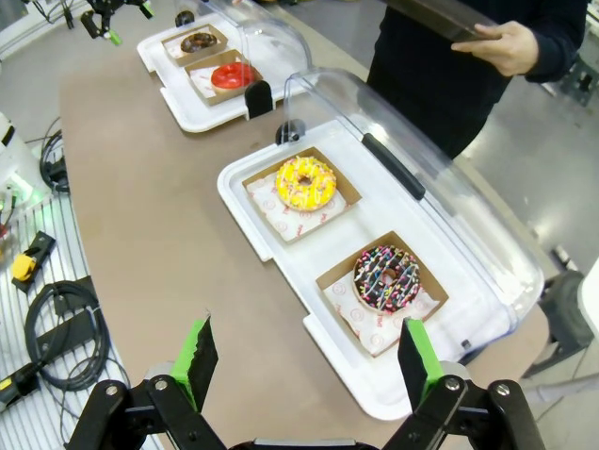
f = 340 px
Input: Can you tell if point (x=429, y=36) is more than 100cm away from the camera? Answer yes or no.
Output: no
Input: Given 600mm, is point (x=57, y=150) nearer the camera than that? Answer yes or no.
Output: no
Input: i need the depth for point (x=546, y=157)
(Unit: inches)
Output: 74.9in
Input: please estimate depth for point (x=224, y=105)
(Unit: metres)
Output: 0.656m
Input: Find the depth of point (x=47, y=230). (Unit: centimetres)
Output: 67.5cm
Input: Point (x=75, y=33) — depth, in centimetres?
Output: 228.8cm
